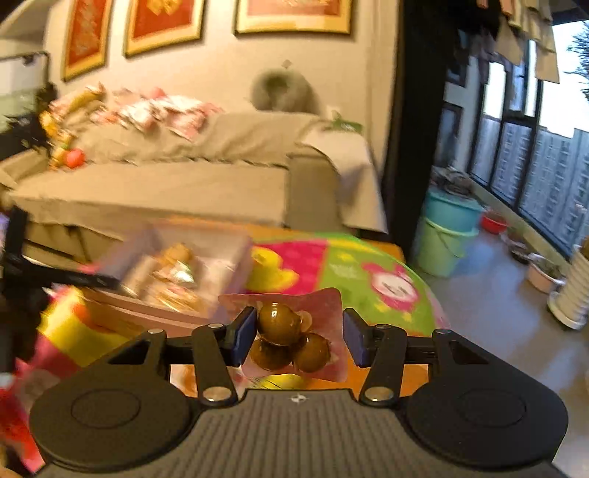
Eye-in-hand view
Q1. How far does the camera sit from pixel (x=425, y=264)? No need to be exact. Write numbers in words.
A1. one hundred forty-nine centimetres

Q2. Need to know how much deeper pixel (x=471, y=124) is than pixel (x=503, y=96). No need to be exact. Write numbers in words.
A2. eighty centimetres

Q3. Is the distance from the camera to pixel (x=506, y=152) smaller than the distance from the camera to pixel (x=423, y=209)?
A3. no

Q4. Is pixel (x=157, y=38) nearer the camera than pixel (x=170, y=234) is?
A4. no

